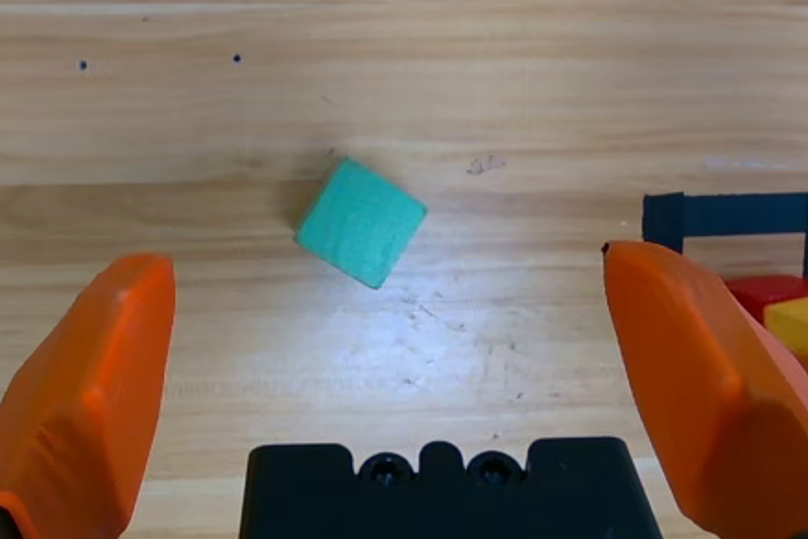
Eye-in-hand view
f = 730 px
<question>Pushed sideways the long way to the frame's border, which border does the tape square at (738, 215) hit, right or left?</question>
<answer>left</answer>
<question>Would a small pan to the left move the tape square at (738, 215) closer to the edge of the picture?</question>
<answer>yes</answer>
